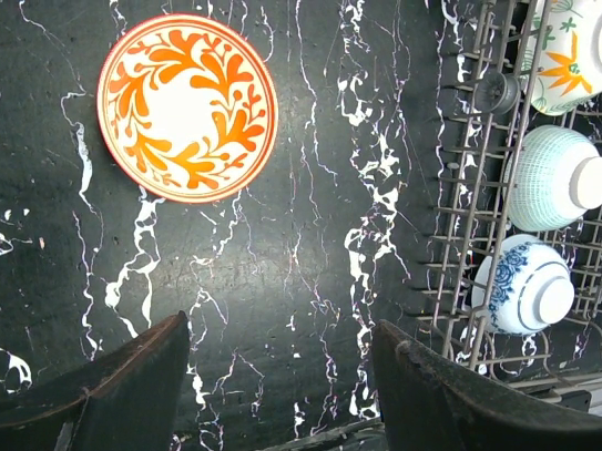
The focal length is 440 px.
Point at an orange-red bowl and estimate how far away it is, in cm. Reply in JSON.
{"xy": [187, 106], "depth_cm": 31.3}
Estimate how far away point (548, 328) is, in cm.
54.8
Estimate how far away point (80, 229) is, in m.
0.322
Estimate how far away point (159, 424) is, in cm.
11.4
